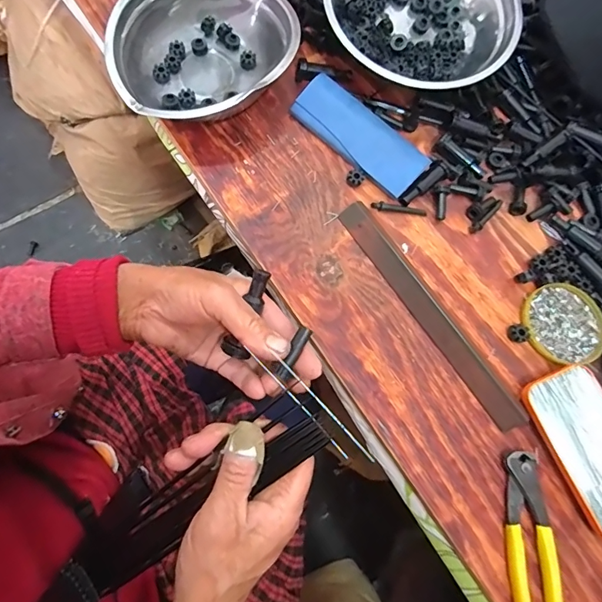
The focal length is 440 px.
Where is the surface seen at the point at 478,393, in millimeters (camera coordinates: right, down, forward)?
(174, 88, 462)

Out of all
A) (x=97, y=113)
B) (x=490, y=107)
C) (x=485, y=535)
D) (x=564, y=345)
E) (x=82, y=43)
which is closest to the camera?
(x=485, y=535)

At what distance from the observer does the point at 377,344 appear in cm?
45.4

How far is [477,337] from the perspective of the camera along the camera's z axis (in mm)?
476

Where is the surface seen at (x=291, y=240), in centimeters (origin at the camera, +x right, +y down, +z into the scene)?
(-1.1, -6.7, 46.4)

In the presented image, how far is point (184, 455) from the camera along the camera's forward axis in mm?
300

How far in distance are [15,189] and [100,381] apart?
0.984m

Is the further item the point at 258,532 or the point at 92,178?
the point at 92,178

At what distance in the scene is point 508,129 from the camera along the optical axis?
1.746 feet

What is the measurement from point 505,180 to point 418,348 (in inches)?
9.17

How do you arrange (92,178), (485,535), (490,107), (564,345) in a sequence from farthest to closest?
(92,178)
(490,107)
(564,345)
(485,535)

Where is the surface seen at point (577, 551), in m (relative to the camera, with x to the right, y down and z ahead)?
(0.246, 0.223, 0.443)

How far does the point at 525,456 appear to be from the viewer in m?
0.443

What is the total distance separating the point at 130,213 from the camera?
1140mm

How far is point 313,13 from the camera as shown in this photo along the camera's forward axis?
49.3cm

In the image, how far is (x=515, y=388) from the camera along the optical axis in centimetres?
46.8

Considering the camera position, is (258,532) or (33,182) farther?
(33,182)

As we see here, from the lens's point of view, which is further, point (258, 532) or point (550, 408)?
point (550, 408)

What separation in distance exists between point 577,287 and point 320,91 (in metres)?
0.353

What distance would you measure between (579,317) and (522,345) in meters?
0.072

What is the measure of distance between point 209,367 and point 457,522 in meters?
0.271

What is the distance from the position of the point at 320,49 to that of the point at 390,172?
0.195 meters

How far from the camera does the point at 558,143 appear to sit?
0.523m
